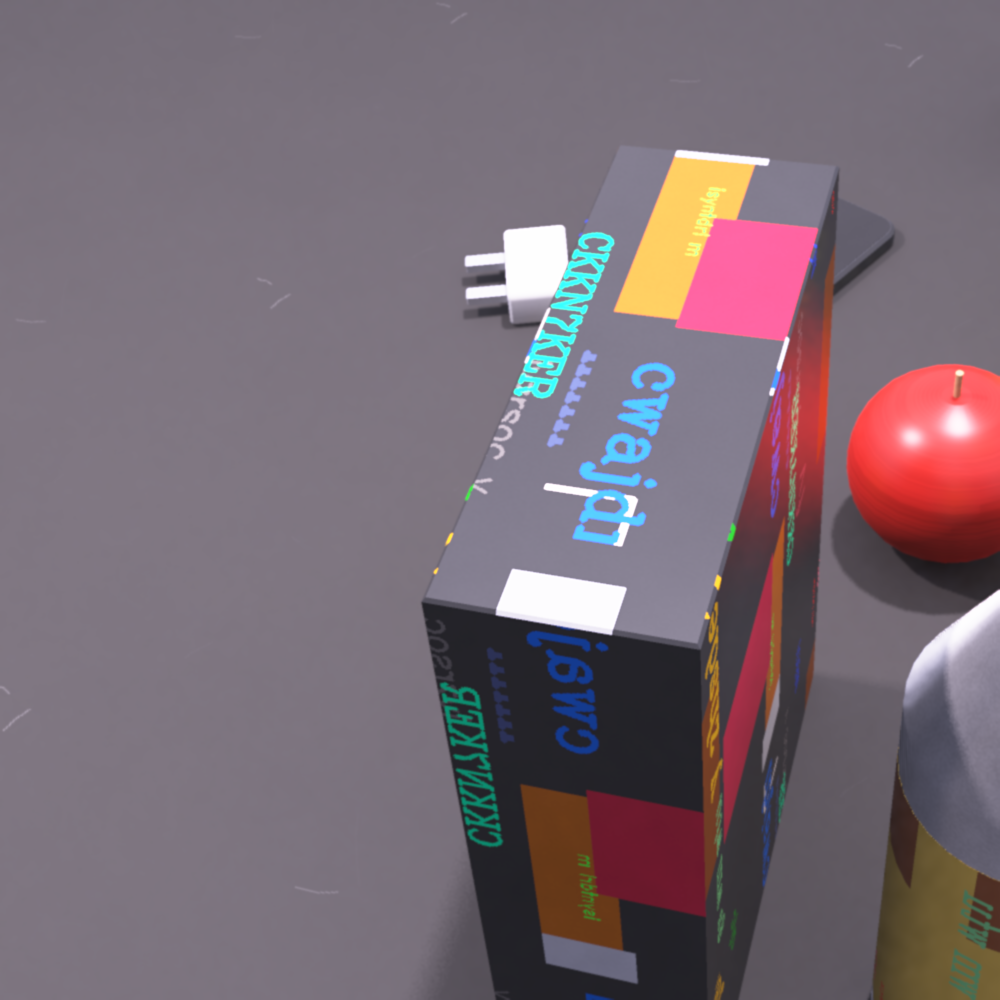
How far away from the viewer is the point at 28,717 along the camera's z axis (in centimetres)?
62.9

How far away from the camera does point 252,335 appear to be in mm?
765

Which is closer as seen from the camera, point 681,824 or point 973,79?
point 681,824

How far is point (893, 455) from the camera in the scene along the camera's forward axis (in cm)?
60.5

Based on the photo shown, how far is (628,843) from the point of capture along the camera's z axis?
1.353 ft

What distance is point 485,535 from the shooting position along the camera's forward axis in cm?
38.1

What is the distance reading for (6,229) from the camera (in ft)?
2.745

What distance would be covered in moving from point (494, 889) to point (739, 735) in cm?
7.2

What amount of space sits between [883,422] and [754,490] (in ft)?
0.752

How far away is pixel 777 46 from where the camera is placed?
2.903ft

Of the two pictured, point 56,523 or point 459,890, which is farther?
point 56,523

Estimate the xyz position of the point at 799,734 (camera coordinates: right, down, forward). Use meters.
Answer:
(0.099, 0.077, 0.592)

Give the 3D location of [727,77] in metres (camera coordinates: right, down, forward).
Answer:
(0.110, -0.205, 0.870)

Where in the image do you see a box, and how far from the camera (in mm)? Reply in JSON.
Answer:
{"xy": [645, 584], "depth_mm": 367}

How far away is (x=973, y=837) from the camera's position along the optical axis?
404mm

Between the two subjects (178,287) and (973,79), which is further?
(973,79)

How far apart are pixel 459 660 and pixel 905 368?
0.383m

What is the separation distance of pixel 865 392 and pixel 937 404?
0.101m
